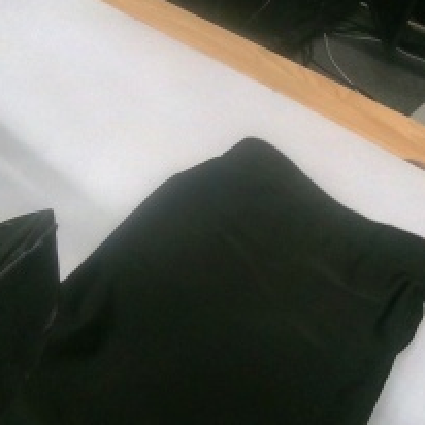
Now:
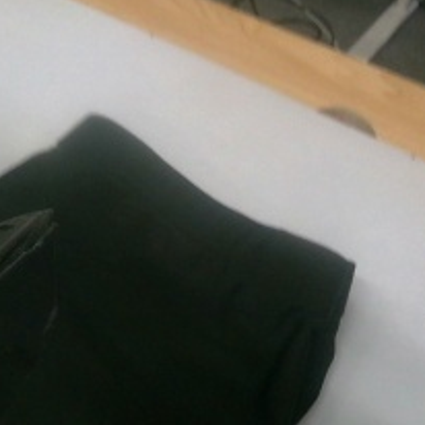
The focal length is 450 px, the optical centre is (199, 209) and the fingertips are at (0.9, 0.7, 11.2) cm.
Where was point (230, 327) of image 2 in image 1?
[355, 283]
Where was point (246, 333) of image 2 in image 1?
[367, 287]
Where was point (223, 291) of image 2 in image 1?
[350, 260]
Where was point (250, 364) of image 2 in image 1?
[370, 306]
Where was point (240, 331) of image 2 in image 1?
[362, 286]
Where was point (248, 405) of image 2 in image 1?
[370, 331]
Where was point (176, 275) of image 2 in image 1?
[315, 248]
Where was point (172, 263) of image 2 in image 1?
[312, 239]
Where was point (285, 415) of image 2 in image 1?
[394, 342]
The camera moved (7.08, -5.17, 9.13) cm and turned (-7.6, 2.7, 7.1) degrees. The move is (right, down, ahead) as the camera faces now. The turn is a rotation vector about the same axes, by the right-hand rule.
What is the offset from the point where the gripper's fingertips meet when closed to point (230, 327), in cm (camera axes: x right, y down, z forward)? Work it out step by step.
In image 1: (355, 283)
Lens distortion: small
With the camera's turn undone = (355, 283) rotated by (7.6, -2.7, -7.1) degrees = (334, 204)
Disparity in y = 204 - 327 = -123 px
Pixels from centre = 204 - 209 = -5 px
Depth = (focal length × move down - pixels from centre × move ahead) / disparity = (450 × (-5.17) - (-5) × 9.13) / (-123) = (-2326.5 - (-45.65)) / (-123) = -2280.85 / (-123) = 18.5 cm
Right of the camera = (x - centre x) × depth / focal length = (230 - 199) × 18.5 / 450 = 1.3 cm
Down from the camera = (y - centre y) × depth / focal length = (327 - 209) × 18.5 / 450 = 4.9 cm
Offset = (right, down, depth) - fingertips = (1.3, 4.9, 18.5) - (0.9, 0.7, 11.2) = (0.4, 4.2, 7.3) cm
Would the fingertips close on that exact spot? no
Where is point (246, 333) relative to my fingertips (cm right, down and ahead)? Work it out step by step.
In image 1: (367, 287)
Lens distortion: small
With the camera's turn undone = (367, 287) rotated by (7.6, -2.7, -7.1) degrees = (346, 207)
Disparity in y = 207 - 333 = -126 px
Pixels from centre = 207 - 209 = -2 px
Depth = (focal length × move down - pixels from centre × move ahead) / disparity = (450 × (-5.17) - (-2) × 9.13) / (-126) = (-2326.5 - (-18.26)) / (-126) = -2308.24 / (-126) = 18.3 cm
Right of the camera = (x - centre x) × depth / focal length = (246 - 199) × 18.3 / 450 = 1.9 cm
Down from the camera = (y - centre y) × depth / focal length = (333 - 209) × 18.3 / 450 = 5.0 cm
Offset = (right, down, depth) - fingertips = (1.9, 5.0, 18.3) - (0.9, 0.7, 11.2) = (1.0, 4.3, 7.1) cm
Would the fingertips close on that exact spot? no
